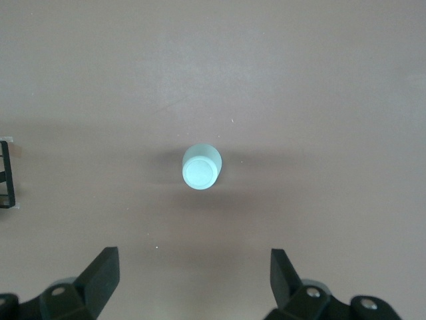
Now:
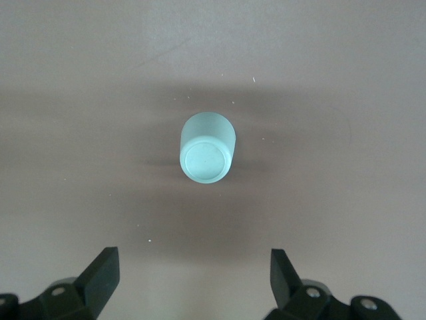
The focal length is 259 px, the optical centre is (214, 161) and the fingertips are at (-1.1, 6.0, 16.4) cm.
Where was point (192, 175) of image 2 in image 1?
[190, 183]
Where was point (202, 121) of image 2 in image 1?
[198, 148]
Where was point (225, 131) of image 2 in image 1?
[213, 154]
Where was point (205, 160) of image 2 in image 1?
[199, 172]
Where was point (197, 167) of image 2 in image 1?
[194, 177]
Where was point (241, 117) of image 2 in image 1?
[226, 147]
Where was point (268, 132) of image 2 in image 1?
[245, 157]
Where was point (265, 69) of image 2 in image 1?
[239, 113]
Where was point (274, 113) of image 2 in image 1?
[248, 143]
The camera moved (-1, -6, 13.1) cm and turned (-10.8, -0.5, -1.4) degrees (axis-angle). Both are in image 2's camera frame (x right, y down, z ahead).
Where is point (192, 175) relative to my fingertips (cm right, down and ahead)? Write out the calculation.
Same point in image 1: (190, 183)
Lens distortion: small
Without the rotation = (190, 183) rotated by (10.8, 0.5, 1.4) degrees = (192, 133)
Disparity in y = 133 - 175 = -42 px
Pixels from centre = 133 - 161 = -28 px
Depth = (focal length × move down - pixels from centre × move ahead) / disparity = (259 × (-6) - (-28) × 13.1) / (-42) = (-1554 - (-366.8)) / (-42) = -1187.2 / (-42) = 28.3 cm
Right of the camera = (x - centre x) × depth / focal length = (192 - 214) × 28.3 / 259 = -2.4 cm
Down from the camera = (y - centre y) × depth / focal length = (175 - 161) × 28.3 / 259 = 1.5 cm
Offset = (right, down, depth) - fingertips = (-2.4, 1.5, 28.3) - (-1.1, 6.0, 16.4) = (-1.3, -4.5, 11.9) cm
Would the fingertips close on that exact spot? no
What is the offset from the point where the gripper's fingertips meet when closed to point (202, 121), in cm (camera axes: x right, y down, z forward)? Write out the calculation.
Same point in image 1: (198, 148)
Lens distortion: small
Without the rotation = (198, 148) rotated by (10.8, 0.5, 1.4) degrees = (201, 98)
Disparity in y = 98 - 121 = -23 px
Pixels from centre = 98 - 161 = -63 px
Depth = (focal length × move down - pixels from centre × move ahead) / disparity = (259 × (-6) - (-63) × 13.1) / (-23) = (-1554 - (-825.3)) / (-23) = -728.7 / (-23) = 31.7 cm
Right of the camera = (x - centre x) × depth / focal length = (202 - 214) × 31.7 / 259 = -1.5 cm
Down from the camera = (y - centre y) × depth / focal length = (121 - 161) × 31.7 / 259 = -4.9 cm
Offset = (right, down, depth) - fingertips = (-1.5, -4.9, 31.7) - (-1.1, 6.0, 16.4) = (-0.4, -10.9, 15.3) cm
Would the fingertips close on that exact spot? no
